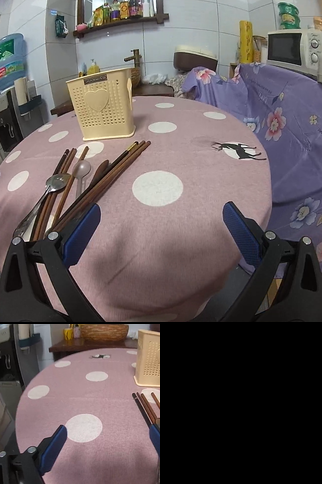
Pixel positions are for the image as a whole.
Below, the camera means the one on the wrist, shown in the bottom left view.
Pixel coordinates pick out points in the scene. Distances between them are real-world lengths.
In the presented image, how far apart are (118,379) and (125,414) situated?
15.0 cm

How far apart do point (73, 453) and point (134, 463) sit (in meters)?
0.096

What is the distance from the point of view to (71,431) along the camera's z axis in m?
0.215

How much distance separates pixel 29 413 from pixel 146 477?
267mm

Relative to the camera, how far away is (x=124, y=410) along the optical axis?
238 mm

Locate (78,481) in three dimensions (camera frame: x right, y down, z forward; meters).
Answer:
(-0.009, 0.110, 0.143)

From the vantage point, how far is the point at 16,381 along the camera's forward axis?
0.775 metres

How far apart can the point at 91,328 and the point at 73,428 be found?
71.0 centimetres

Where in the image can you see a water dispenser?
(10, 356)

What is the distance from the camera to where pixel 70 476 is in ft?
0.492

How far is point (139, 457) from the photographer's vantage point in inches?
6.02

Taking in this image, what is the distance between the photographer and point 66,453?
0.181 metres

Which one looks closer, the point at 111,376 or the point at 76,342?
the point at 111,376

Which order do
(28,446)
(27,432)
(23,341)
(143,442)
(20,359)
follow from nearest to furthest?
1. (143,442)
2. (28,446)
3. (27,432)
4. (23,341)
5. (20,359)

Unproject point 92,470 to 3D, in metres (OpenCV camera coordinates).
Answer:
(0.013, 0.098, 0.153)

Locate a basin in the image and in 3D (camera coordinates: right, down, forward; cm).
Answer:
(104, 331), at (13.8, -46.9, 65.3)

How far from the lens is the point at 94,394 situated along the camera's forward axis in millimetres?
290

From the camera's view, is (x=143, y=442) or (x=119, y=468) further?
(x=143, y=442)

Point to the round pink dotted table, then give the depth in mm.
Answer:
[89, 402], 270 mm

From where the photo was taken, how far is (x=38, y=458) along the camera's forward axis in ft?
0.241
